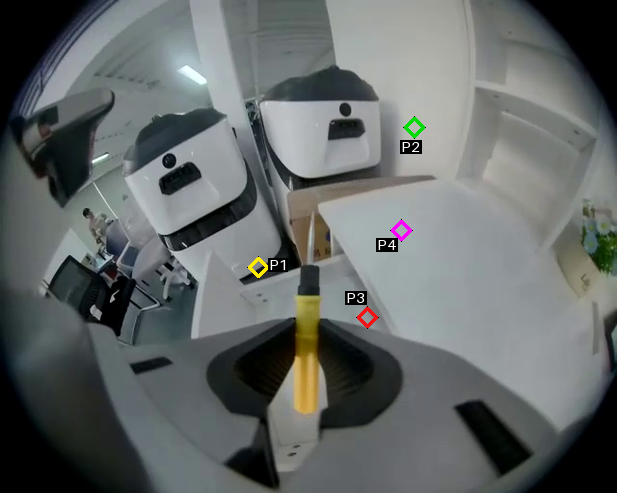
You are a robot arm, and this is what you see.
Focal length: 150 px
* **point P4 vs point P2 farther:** point P2
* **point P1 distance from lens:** 816 mm
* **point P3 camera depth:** 283 mm
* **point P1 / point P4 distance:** 778 mm
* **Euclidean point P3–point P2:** 809 mm
